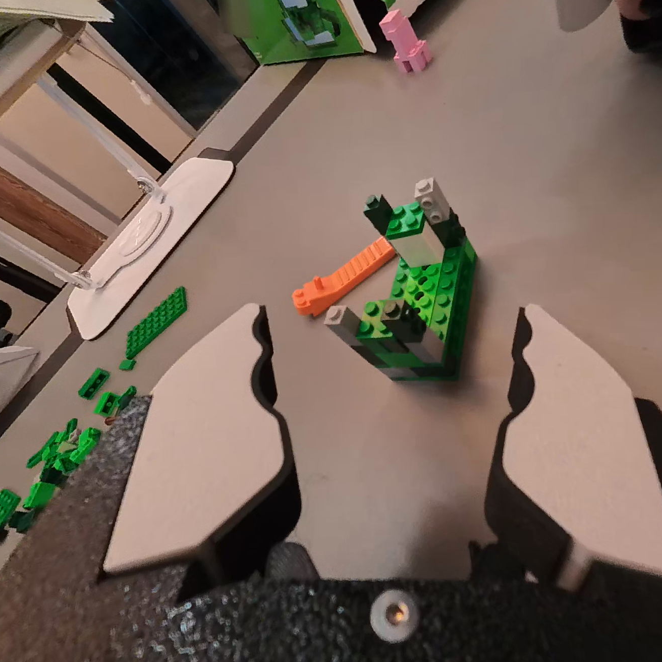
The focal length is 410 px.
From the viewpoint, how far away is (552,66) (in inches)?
8.55

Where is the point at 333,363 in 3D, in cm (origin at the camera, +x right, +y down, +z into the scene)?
(0.4, 1.7, 20.7)

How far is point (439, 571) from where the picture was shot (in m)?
0.128

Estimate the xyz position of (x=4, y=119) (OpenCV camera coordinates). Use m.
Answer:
(-2.103, -1.398, 3.087)

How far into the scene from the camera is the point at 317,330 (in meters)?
0.229

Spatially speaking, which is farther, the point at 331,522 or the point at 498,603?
the point at 331,522

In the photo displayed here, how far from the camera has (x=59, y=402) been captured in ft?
1.291

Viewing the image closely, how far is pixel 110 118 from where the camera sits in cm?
139.9

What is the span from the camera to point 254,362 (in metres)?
0.102

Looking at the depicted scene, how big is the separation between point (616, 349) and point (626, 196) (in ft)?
0.232

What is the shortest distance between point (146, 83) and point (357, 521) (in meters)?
3.930

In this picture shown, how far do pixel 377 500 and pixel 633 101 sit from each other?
212mm

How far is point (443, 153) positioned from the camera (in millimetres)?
239

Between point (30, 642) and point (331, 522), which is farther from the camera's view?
point (331, 522)

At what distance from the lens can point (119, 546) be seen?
0.066 m

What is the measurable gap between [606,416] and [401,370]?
0.092m

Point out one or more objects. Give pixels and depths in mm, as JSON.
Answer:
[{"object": "grey table", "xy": [640, 268], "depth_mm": 133}]
